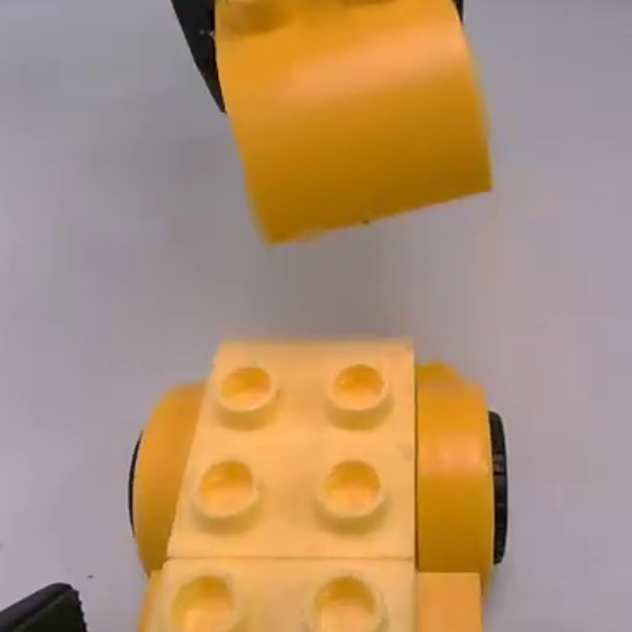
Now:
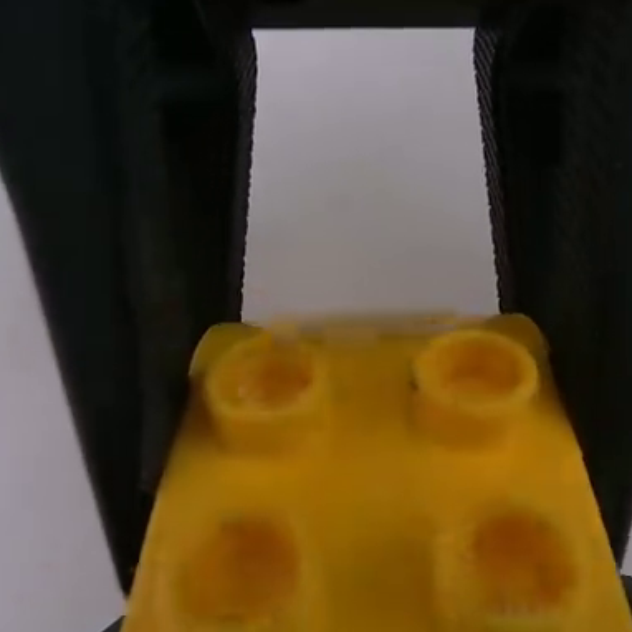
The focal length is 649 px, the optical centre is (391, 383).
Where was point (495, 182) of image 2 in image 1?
moved
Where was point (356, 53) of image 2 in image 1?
hidden
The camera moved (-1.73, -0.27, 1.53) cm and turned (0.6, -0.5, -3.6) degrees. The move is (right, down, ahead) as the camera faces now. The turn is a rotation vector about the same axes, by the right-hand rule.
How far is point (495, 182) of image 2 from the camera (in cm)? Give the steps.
Same point in image 1: it moved, so can't triangulate
Depth by eye ≈ 9.0 cm
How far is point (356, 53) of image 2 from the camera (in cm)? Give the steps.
Same point in image 1: hidden, so can't triangulate
Depth by eye ≈ 23.7 cm
